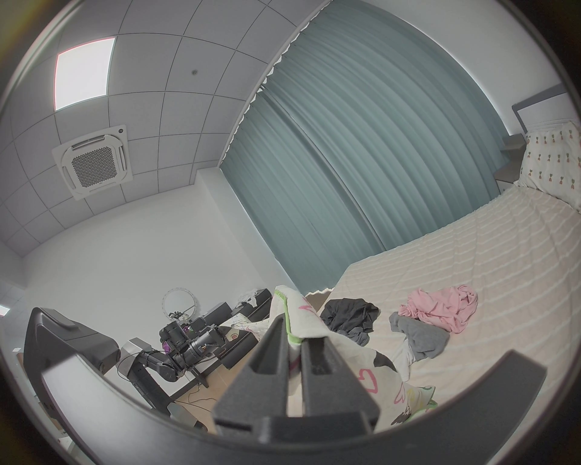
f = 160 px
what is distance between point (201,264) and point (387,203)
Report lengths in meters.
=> ~2.637 m
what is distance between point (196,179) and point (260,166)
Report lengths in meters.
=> ~1.394 m
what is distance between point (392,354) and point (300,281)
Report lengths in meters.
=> ~2.227 m
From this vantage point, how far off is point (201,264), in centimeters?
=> ~225.6 cm
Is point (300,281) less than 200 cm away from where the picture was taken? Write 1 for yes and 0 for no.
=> 0
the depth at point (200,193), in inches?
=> ~104.9 in
